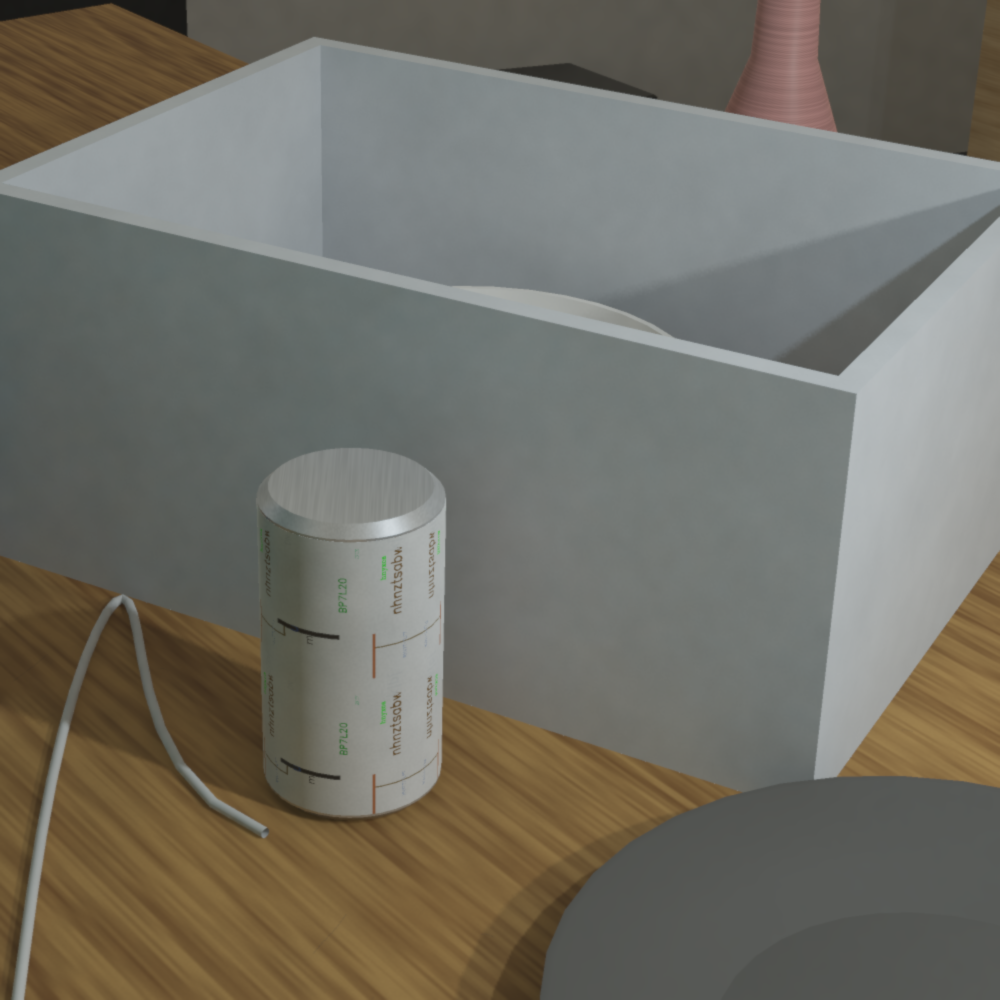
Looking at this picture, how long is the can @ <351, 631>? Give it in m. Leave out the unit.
0.133
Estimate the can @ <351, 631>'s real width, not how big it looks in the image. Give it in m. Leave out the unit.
0.065
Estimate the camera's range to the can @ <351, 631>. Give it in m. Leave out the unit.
0.760
